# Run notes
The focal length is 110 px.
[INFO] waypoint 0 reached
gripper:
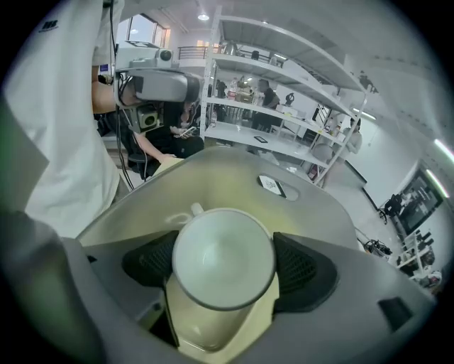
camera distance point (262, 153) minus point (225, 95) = 1.6ft.
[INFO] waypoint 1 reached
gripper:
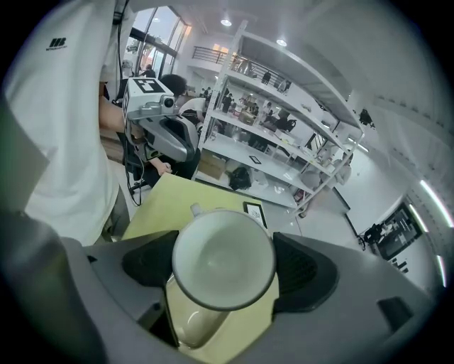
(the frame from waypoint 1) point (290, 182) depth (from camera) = 4.8ft.
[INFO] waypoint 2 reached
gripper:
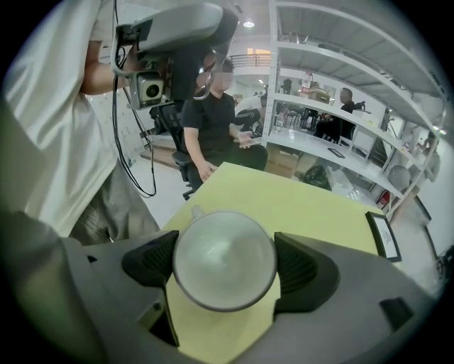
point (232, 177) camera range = 1.0ft.
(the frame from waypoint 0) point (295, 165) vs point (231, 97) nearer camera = Point (231, 97).
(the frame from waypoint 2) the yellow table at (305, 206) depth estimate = 0.7ft.
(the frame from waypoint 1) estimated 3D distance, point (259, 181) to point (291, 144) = 2.2ft.
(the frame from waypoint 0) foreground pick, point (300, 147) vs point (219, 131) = Point (219, 131).
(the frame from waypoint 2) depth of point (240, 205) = 0.7ft.
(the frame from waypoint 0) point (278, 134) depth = 5.5ft.
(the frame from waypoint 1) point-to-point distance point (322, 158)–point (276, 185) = 3.3ft.
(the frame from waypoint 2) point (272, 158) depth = 3.6ft.
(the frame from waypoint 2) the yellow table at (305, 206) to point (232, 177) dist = 0.7ft.
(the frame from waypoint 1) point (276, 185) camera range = 6.9ft.
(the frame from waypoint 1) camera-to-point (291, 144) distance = 4.0ft.
